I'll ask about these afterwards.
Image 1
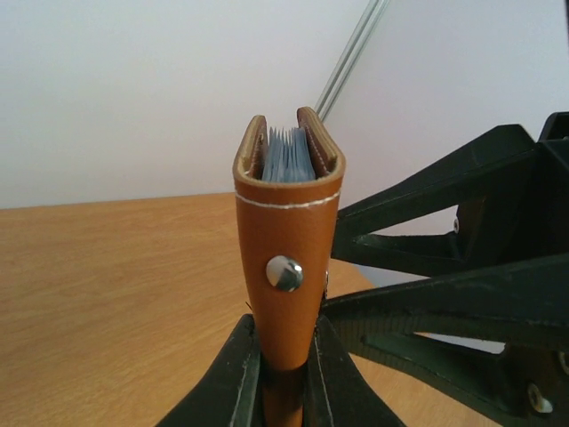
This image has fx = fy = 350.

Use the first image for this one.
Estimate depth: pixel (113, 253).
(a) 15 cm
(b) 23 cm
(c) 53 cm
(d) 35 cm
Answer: c
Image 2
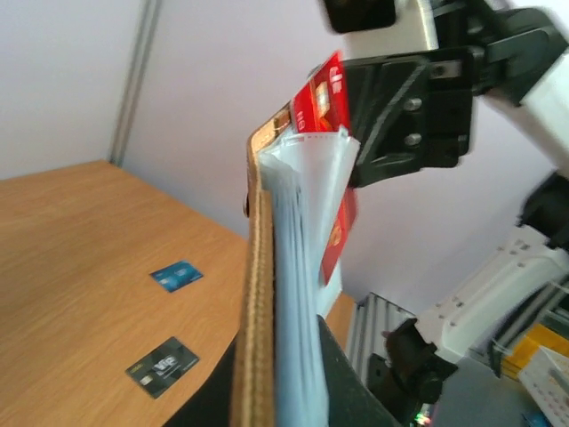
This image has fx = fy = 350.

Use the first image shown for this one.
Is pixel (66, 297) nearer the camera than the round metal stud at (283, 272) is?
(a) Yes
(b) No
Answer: b
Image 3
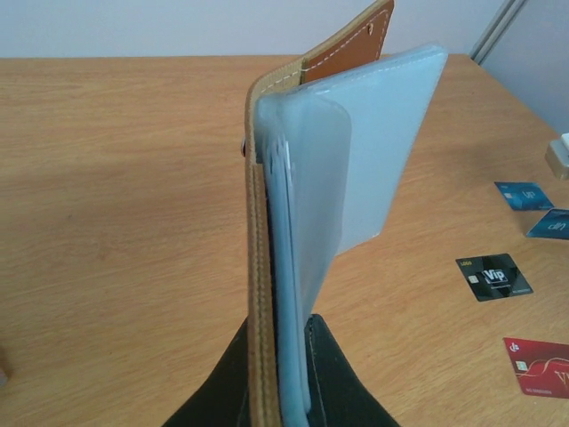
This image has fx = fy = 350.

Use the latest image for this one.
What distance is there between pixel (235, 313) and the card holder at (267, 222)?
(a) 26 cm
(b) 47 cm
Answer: a
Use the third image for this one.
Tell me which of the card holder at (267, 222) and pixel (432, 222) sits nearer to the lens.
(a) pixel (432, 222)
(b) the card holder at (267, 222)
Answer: b
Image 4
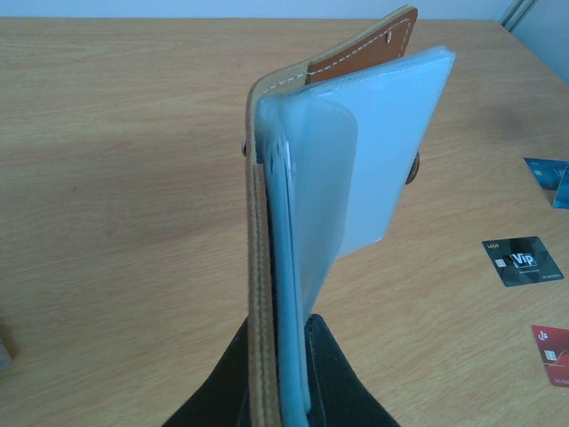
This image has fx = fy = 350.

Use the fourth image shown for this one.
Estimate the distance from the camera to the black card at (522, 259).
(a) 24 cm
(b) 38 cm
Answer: b
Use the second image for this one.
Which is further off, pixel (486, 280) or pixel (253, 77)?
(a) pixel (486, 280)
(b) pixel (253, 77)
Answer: b
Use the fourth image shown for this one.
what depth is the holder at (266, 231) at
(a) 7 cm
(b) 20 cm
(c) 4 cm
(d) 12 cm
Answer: a
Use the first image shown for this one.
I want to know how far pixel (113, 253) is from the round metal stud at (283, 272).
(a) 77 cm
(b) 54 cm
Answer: b
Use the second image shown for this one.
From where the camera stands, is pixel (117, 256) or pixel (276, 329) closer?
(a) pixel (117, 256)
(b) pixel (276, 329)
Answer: b
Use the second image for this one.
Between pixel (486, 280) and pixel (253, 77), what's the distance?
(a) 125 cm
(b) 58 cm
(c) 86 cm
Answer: b
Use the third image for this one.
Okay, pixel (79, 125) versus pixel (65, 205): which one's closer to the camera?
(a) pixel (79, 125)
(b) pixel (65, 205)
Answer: b
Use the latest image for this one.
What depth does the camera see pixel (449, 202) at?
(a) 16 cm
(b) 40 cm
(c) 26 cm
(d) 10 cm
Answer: b
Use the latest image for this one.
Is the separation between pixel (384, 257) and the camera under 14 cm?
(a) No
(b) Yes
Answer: a
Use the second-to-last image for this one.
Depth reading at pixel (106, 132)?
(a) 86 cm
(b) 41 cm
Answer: b
